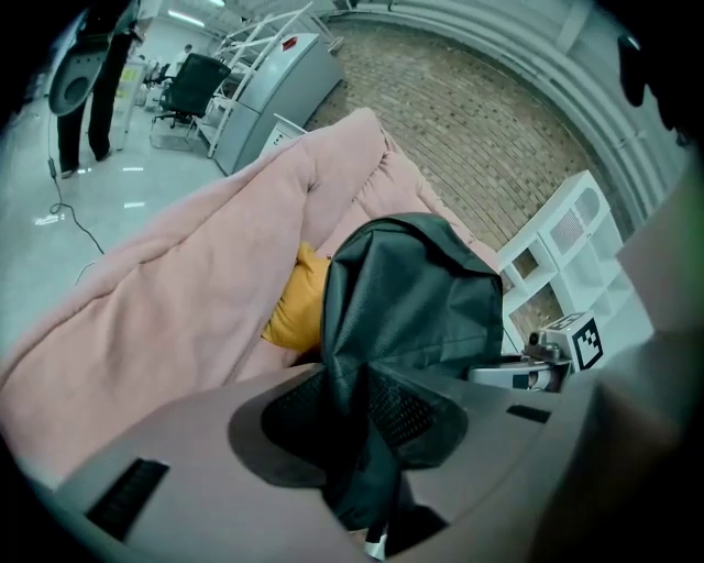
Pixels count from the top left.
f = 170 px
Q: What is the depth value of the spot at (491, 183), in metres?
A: Roughly 0.869 metres from the viewpoint.
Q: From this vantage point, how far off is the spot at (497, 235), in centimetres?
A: I'd say 94.4 centimetres.
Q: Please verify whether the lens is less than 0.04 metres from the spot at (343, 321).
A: nope
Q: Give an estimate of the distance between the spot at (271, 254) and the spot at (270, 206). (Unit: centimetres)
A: Straight line: 6.3 centimetres.
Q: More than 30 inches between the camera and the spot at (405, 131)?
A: yep
